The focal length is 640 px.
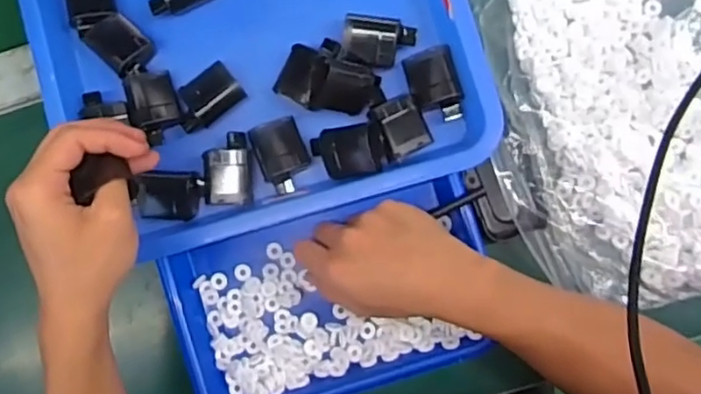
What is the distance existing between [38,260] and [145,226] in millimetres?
134

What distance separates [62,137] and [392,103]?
228 millimetres

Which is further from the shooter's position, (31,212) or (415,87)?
(415,87)

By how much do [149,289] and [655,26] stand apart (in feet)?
1.522

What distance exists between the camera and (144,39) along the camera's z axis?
507mm

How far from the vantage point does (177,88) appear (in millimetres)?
503

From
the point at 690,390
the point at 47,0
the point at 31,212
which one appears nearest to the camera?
the point at 31,212

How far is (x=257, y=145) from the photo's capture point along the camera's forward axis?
1.584 feet

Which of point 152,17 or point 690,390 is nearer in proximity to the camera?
point 690,390

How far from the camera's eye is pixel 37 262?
36.6 cm

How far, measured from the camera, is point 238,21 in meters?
0.513

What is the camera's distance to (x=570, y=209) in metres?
0.515

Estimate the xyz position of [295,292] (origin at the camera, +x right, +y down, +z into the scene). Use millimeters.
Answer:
(-45, 78, 517)

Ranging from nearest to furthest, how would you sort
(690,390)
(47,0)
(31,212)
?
(31,212) → (690,390) → (47,0)

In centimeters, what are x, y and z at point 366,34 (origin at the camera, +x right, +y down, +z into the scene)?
(1.2, -12.3, 48.3)

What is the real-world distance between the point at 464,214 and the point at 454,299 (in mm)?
84

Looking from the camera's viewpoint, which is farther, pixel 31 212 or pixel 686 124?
pixel 686 124

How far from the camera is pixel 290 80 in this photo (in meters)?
0.492

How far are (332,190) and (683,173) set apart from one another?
27.7 cm

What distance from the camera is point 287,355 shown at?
50.9 centimetres

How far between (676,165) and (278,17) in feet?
1.104

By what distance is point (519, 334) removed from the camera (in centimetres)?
44.2

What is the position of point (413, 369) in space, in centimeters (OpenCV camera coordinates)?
(4.8, 13.4, 49.6)
